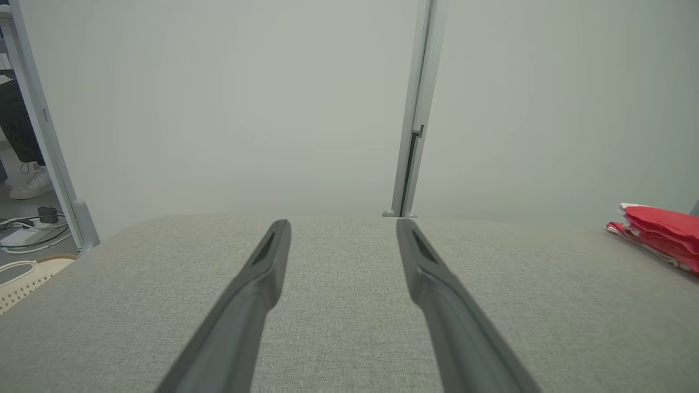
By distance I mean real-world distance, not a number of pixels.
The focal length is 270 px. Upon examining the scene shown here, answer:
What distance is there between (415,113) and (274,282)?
740 mm

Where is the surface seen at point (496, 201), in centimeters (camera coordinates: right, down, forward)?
(46.2, -2.6, 83.9)

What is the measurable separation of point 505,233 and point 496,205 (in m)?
0.43

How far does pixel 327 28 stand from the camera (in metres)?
0.64

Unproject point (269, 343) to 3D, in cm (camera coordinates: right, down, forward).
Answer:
(-7.2, 12.0, 23.7)

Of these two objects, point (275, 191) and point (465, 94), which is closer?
point (465, 94)

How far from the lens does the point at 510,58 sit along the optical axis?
673mm

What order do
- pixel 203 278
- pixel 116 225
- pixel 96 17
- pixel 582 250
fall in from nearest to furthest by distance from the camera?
pixel 203 278 < pixel 582 250 < pixel 96 17 < pixel 116 225

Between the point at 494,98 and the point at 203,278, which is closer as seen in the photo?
the point at 203,278

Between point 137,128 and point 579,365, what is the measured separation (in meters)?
1.00

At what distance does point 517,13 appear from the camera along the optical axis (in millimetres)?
632

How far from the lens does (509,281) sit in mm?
329

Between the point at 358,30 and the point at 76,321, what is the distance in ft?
2.43

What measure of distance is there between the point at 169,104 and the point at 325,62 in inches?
17.04

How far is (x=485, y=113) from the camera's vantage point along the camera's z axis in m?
0.73

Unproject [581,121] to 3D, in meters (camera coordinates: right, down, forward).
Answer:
(0.663, -0.251, 0.742)

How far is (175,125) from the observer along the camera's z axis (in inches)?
28.50

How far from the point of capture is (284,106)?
28.24 inches

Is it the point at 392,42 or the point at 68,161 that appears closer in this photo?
the point at 392,42

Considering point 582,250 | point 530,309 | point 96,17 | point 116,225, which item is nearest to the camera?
point 530,309

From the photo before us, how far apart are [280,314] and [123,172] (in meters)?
0.82

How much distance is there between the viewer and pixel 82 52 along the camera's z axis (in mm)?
634

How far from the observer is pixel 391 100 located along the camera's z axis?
28.42 inches
